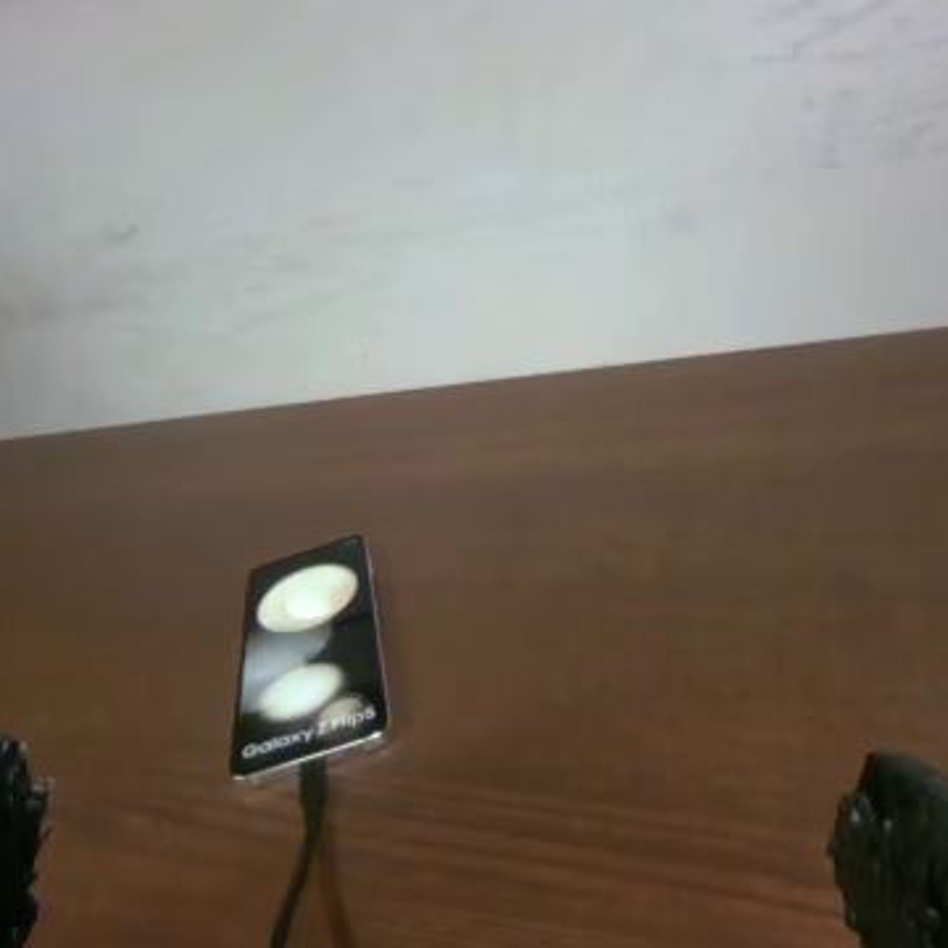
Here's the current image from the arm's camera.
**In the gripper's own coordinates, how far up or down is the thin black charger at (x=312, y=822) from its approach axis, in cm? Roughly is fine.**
down by 19

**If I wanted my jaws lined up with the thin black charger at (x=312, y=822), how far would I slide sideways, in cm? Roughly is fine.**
left by 5

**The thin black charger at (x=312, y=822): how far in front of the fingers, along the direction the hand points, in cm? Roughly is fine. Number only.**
17

